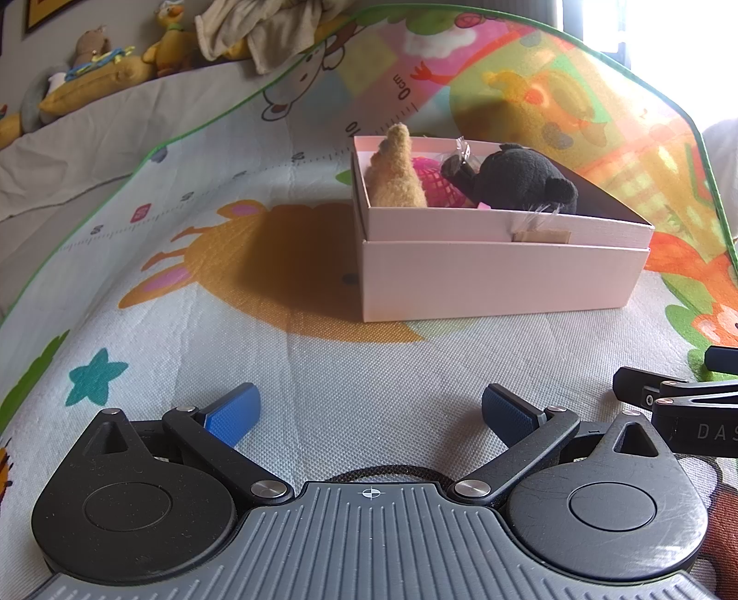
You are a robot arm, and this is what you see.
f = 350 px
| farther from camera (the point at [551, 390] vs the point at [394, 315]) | The point at [394, 315]. |
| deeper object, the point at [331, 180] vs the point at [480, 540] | The point at [331, 180]. |
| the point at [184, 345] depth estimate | 17.5cm. |
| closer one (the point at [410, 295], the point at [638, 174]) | The point at [410, 295]. |
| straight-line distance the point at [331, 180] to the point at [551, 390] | 34.5cm. |
